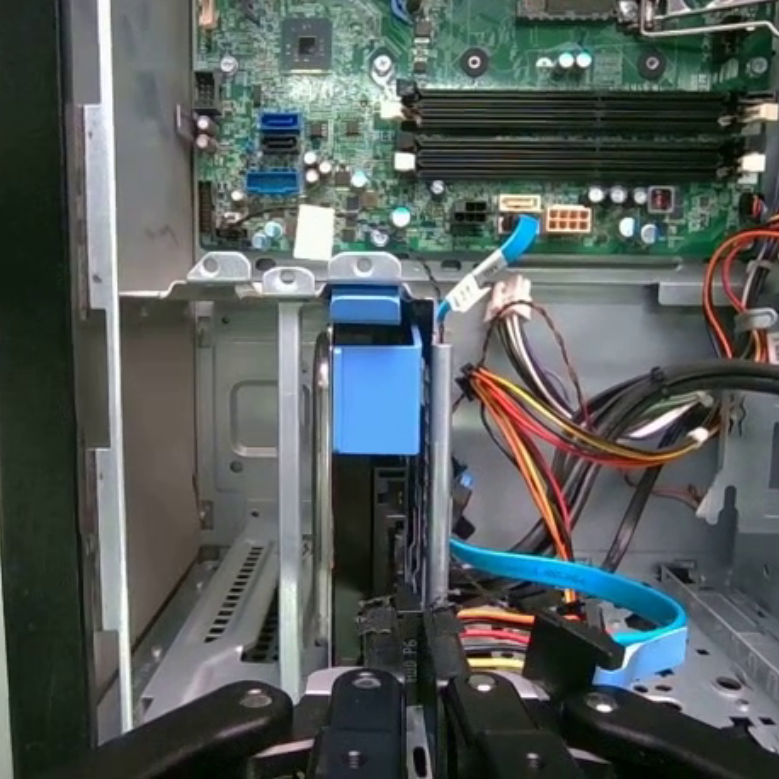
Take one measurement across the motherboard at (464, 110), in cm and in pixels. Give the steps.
Actual size ≈ 23.8 cm
Edge pixels: (194, 110), (776, 110)
Apparent size = 776 - 194 = 582 px
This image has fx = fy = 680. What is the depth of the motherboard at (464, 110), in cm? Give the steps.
Depth = focal length * actual size / apparent size = 680 * 23.8 / 582 = 27.8 cm
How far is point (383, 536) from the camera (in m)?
0.17
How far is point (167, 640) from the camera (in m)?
0.23
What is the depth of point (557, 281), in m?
0.30
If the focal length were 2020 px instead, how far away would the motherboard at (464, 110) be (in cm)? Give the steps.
Depth = focal length * actual size / apparent size = 2020 * 23.8 / 582 = 82.6 cm
